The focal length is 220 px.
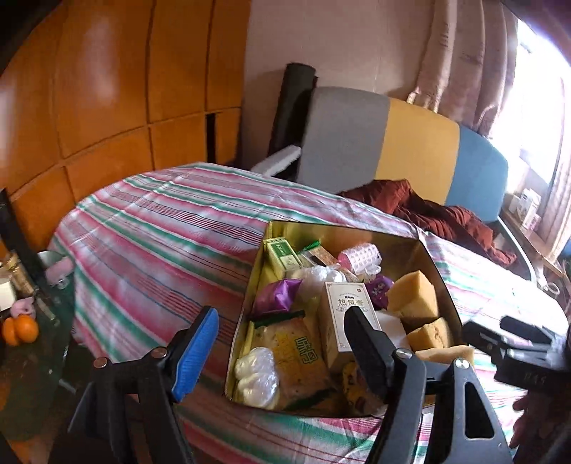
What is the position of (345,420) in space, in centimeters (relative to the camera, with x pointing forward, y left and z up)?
(16.9, -6.7, -17.6)

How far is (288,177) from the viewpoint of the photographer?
1093 millimetres

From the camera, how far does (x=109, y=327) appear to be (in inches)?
8.72

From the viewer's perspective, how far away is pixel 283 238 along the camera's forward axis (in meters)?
0.348

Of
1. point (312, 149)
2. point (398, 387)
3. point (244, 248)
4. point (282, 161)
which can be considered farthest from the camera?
point (312, 149)

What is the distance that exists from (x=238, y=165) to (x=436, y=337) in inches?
57.43

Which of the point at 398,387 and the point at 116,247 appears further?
the point at 116,247

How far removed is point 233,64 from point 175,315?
136.6 centimetres

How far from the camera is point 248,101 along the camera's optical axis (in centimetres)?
118.3

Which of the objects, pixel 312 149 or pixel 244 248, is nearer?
pixel 244 248

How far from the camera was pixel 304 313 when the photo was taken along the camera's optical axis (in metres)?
0.252

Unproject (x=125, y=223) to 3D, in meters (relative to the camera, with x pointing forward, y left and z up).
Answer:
(0.407, 0.354, 0.059)

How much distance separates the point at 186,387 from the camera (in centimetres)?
6.6

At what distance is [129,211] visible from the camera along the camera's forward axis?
44.6 centimetres

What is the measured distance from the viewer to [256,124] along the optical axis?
49.56 inches

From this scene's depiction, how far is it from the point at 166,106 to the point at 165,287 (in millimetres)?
834

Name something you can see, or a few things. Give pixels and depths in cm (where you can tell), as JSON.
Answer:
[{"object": "gold tin", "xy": [250, 303]}, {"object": "pink roller", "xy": [359, 255], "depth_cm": 32.4}, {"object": "striped tablecloth", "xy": [153, 250], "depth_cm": 35.2}, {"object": "green box", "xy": [284, 253], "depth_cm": 32.0}, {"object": "chair", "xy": [385, 143], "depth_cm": 84.2}, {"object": "purple packet", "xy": [278, 294], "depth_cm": 24.7}]

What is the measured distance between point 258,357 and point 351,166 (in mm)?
973
